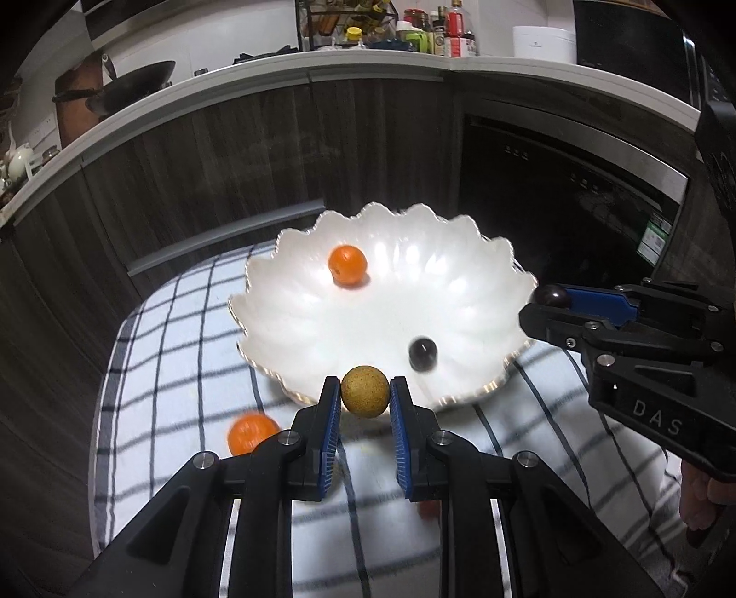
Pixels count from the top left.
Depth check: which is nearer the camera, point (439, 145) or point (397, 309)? Point (397, 309)
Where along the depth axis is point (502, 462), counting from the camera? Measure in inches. 2.7 inches
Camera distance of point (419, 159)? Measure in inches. 27.5 inches
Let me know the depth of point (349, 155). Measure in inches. 24.9 inches
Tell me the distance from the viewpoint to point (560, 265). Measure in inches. 20.3 inches
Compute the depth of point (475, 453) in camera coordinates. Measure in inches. 2.7 inches
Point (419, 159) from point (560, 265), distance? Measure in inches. 18.5 inches
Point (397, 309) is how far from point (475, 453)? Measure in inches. 9.5 inches
